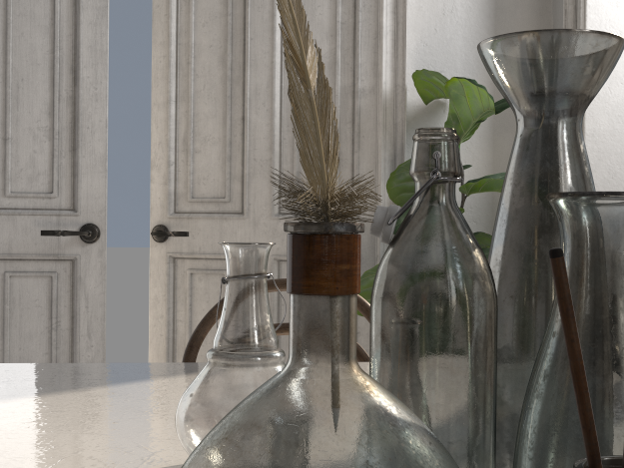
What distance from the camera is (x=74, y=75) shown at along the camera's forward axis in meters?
3.53

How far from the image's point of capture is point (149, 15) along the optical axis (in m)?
42.6

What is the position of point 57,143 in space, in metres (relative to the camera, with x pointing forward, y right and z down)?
(3.52, -1.00, -0.36)

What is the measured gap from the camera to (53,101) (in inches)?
139

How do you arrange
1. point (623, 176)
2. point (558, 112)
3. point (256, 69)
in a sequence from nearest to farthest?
point (558, 112) → point (623, 176) → point (256, 69)

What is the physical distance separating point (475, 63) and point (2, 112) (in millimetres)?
1892

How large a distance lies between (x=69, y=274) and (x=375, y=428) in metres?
3.30

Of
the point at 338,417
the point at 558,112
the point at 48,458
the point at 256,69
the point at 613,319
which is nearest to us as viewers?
the point at 338,417

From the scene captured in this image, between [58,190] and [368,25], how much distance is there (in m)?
1.40

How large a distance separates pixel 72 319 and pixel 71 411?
2499 millimetres

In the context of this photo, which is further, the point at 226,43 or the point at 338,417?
the point at 226,43

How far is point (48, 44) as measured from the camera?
353 cm

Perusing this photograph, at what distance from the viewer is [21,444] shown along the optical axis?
95cm

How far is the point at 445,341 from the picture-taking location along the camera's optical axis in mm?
554

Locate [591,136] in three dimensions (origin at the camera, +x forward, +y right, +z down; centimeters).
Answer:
(325, 104, -36)

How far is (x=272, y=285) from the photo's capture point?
5.50ft

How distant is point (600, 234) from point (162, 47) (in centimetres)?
363

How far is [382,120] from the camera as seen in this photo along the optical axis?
3557mm

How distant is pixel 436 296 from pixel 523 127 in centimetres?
20

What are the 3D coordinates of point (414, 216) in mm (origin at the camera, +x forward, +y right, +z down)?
(584, 68, -12)

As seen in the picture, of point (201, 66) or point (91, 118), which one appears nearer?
point (91, 118)

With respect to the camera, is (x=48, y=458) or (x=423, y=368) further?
(x=48, y=458)

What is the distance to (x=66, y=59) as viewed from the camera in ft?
11.6
